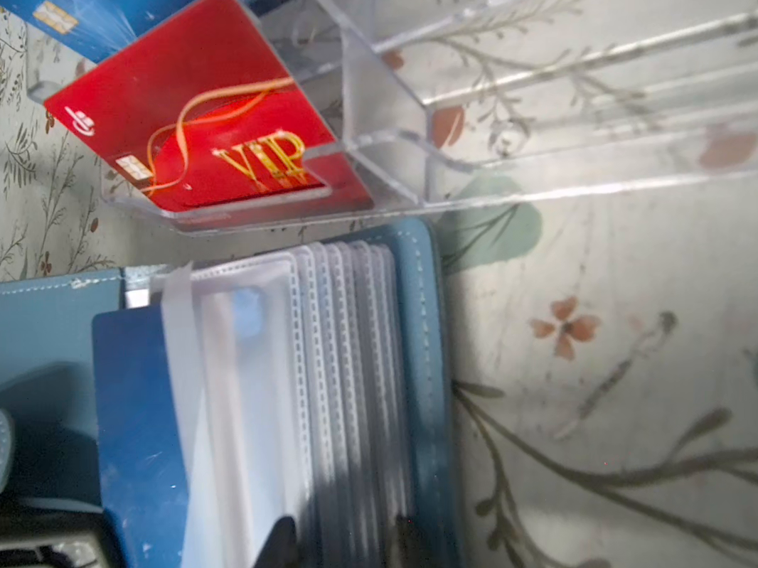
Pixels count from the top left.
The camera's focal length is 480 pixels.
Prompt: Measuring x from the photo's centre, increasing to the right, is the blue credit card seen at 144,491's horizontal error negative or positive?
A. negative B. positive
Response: A

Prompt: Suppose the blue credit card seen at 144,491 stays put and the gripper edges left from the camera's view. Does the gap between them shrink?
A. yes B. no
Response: A

